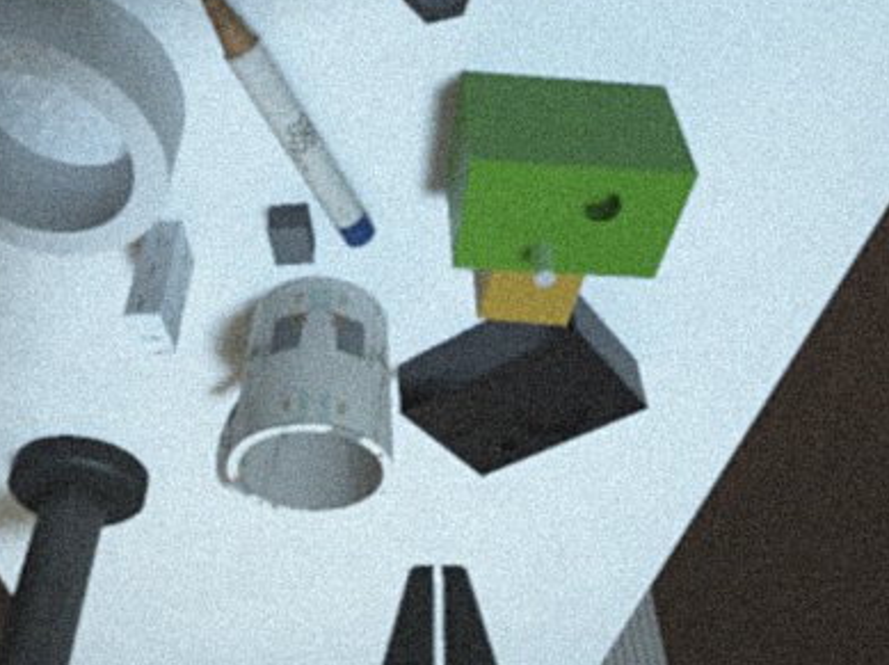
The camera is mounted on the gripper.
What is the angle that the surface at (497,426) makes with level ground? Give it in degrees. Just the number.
0
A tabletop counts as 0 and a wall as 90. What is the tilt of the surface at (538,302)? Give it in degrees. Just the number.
0
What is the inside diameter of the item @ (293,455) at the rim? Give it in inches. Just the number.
3
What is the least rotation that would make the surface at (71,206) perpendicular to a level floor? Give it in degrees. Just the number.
0
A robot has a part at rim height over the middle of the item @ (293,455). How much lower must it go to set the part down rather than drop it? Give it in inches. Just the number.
4
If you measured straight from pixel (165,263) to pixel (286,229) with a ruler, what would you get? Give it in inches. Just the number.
2
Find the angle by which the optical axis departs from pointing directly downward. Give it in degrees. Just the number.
47
